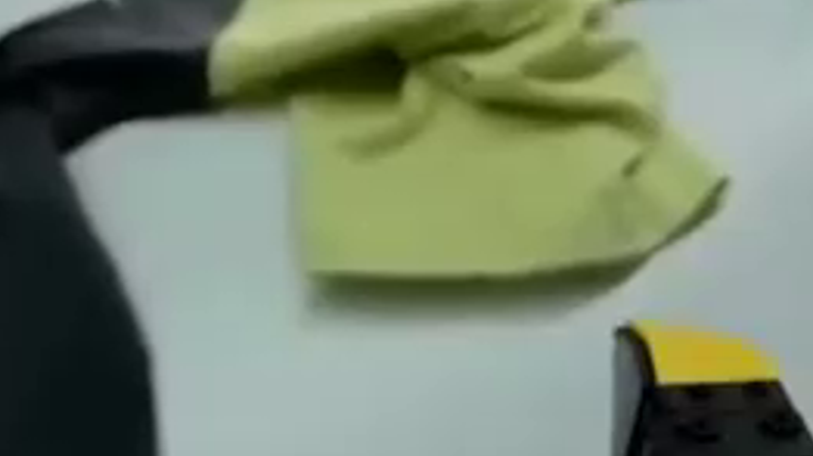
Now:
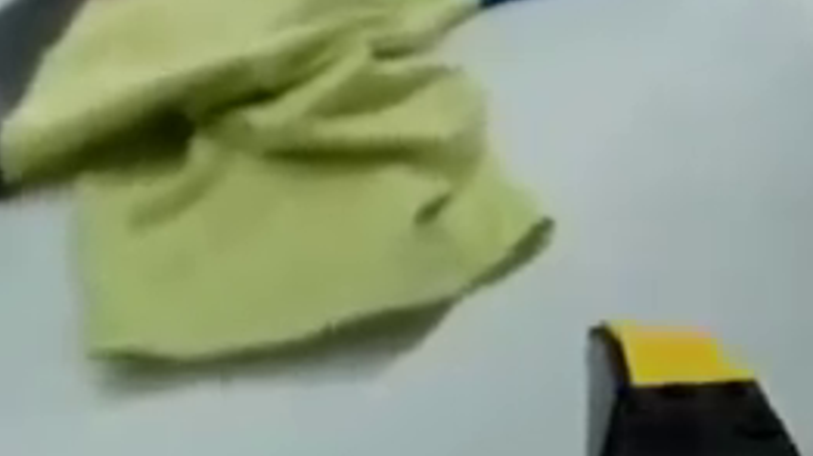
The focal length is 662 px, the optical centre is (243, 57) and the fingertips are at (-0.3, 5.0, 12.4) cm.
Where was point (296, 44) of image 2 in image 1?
out of view
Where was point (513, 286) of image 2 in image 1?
[688, 246]
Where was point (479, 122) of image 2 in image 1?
[659, 97]
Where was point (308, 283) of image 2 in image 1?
[522, 224]
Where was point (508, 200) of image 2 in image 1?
[692, 167]
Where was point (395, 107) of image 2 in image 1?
[600, 71]
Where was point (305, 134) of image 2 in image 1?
[520, 87]
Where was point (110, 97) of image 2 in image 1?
[325, 27]
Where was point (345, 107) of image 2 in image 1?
[556, 65]
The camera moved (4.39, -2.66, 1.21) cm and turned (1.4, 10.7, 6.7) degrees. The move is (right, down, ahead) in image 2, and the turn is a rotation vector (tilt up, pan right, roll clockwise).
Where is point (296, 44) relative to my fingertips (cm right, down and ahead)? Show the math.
Same point in image 1: out of view, so can't triangulate
Depth by eye ≈ 29.3 cm
Right of the camera = (x − centre x) × depth / focal length = (296 − 243) × 29.3 / 662 = 2.3 cm
Down from the camera = (y − centre y) × depth / focal length = (44 − 57) × 29.3 / 662 = -0.6 cm
From the fingertips = (right, down, depth) − fingertips = (2.3, -0.6, 29.3) − (-0.3, 5.0, 12.4) = (2.6, -5.6, 16.9) cm
Between the fingers? no
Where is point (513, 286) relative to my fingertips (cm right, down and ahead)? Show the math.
Same point in image 1: (688, 246)
Lens distortion: large, but it has little effect on this depth
Corrected for the turn = (688, 246) rotated by (-1.4, -10.7, -6.7) degrees = (546, 202)
Shift in y = 202 − 286 = -84 px
Pixels from centre = 202 − 57 = 145 px
Depth = (focal length × move down − pixels from centre × move ahead) / shift = (662 × (-2.66) − 145 × 1.21) / (-84) = (-1760.92 − 175.45) / (-84) = -1936.37 / (-84) = 23.1 cm
Right of the camera ≈ 10.5 cm
Down from the camera ≈ 8.9 cm
From the fingertips = (right, down, depth) − fingertips = (10.5, 8.9, 23.1) − (-0.3, 5.0, 12.4) = (10.8, 3.9, 10.7) cm
Between the fingers? no
